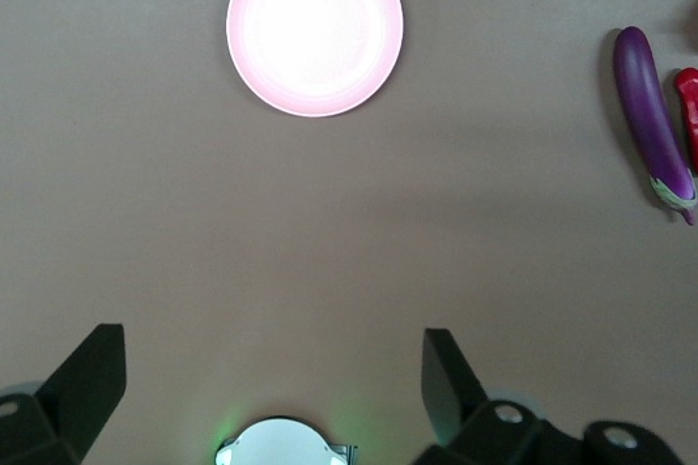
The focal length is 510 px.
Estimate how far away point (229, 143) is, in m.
0.63
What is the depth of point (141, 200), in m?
0.65
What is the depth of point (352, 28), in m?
0.58
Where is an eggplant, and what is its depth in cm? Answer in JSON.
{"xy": [637, 81], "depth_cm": 55.5}
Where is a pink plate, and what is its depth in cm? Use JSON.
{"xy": [315, 17], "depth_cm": 58.2}
